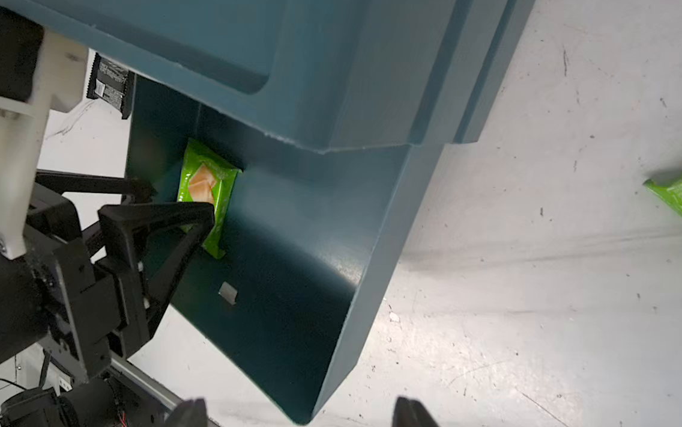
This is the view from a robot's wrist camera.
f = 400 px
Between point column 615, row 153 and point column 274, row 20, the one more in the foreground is point column 274, row 20.
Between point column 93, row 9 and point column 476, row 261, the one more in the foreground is point column 93, row 9.
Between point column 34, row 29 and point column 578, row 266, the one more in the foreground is point column 34, row 29.
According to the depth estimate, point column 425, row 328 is 317 millimetres from the camera.
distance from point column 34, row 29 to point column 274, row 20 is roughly 112 millimetres
